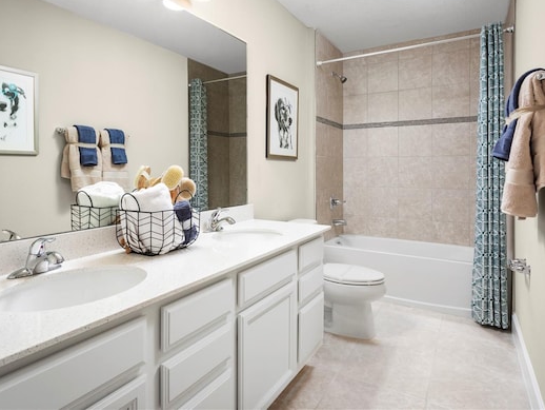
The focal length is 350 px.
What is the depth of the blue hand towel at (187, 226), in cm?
146.1
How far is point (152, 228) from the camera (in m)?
1.355
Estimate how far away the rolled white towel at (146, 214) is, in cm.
134.5
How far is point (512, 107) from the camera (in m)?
1.444
